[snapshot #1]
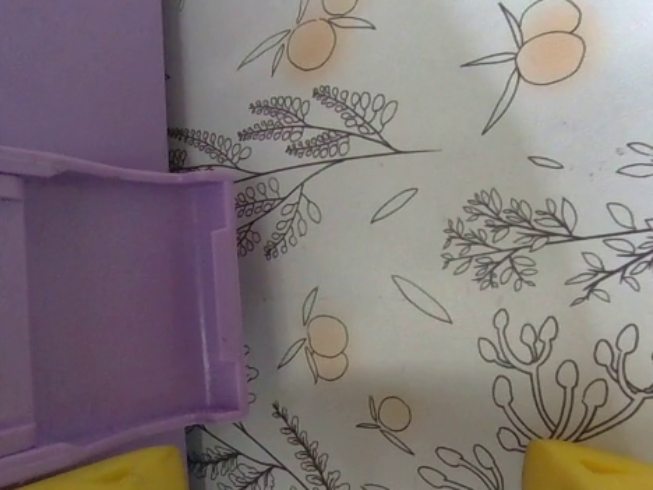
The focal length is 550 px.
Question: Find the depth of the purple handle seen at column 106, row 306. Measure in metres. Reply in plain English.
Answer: Along the camera's viewing axis, the purple handle seen at column 106, row 306 is 0.097 metres out.

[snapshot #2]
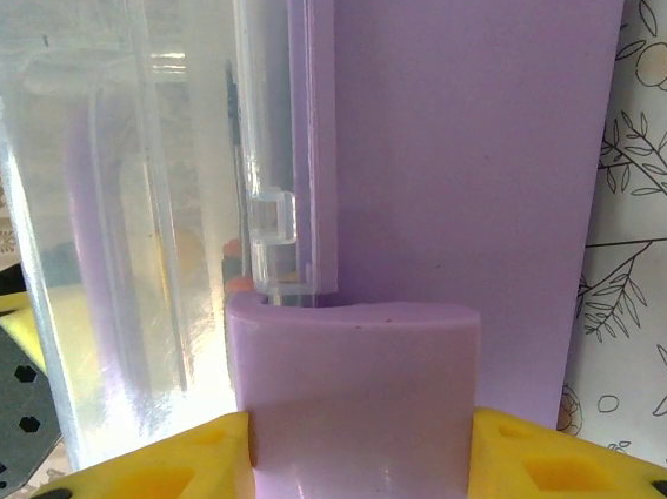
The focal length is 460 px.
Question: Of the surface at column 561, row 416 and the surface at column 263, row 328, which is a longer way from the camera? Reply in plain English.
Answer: From the camera's viewpoint, the farther of the surface at column 561, row 416 and the surface at column 263, row 328 is the surface at column 561, row 416.

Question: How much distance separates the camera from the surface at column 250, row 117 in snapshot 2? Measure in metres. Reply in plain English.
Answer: As far as I can tell, the surface at column 250, row 117 in snapshot 2 is 0.083 metres from the camera.

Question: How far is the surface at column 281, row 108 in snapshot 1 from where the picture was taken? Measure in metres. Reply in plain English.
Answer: Along the camera's viewing axis, the surface at column 281, row 108 in snapshot 1 is 0.117 metres out.

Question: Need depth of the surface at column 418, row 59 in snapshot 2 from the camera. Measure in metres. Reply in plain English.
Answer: The surface at column 418, row 59 in snapshot 2 appears at a camera distance of 0.085 metres.

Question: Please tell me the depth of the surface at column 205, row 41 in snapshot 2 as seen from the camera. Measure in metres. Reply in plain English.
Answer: The surface at column 205, row 41 in snapshot 2 lies at roughly 0.086 metres from the camera.

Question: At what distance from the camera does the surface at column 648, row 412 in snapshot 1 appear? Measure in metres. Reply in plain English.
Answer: Seen from the camera, the surface at column 648, row 412 in snapshot 1 lies at a depth of 0.083 metres.

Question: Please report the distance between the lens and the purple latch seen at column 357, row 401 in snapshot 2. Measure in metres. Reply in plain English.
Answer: The distance from the camera to the purple latch seen at column 357, row 401 in snapshot 2 is 0.081 metres.

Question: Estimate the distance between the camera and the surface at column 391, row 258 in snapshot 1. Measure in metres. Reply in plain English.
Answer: The picture puts the surface at column 391, row 258 in snapshot 1 at a depth of 0.104 metres.

